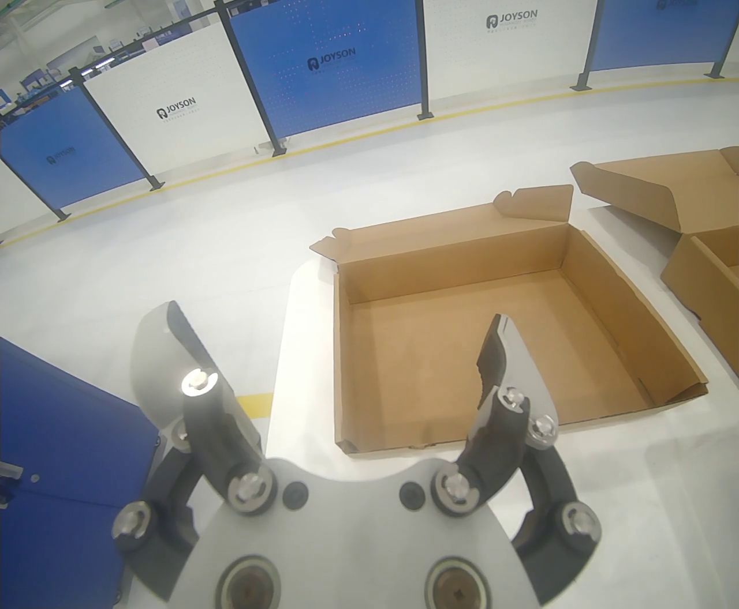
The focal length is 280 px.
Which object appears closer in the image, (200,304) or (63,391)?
(63,391)

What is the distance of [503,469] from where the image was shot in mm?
69

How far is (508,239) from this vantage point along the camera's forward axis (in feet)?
1.17

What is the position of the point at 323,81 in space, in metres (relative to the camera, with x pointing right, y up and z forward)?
(-0.318, 2.022, 2.430)

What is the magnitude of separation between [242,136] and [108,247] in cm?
167.6

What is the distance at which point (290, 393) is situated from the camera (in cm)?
33.9

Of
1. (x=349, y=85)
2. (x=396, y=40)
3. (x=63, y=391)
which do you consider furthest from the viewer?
(x=349, y=85)

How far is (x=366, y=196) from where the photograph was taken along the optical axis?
6.575ft

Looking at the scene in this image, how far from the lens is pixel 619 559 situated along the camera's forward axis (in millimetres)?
190

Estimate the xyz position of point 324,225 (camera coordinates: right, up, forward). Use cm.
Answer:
(-23.5, 53.6, 189.4)

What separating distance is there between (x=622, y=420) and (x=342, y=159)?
2.71m

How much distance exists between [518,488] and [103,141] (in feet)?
13.43

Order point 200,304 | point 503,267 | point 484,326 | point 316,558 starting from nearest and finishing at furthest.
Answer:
point 316,558 < point 484,326 < point 503,267 < point 200,304

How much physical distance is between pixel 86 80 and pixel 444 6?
124.50 inches

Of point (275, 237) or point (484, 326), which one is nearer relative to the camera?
point (484, 326)

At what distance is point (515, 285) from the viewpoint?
1.236ft

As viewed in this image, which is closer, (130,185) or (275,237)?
(275,237)

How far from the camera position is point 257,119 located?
2.66 metres

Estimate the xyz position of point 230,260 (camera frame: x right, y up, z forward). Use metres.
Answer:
(-0.884, 0.299, 1.884)

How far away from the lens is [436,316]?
371 millimetres

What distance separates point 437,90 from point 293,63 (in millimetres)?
1340

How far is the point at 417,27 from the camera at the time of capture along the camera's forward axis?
6.975ft

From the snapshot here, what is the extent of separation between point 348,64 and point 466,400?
3.00 metres
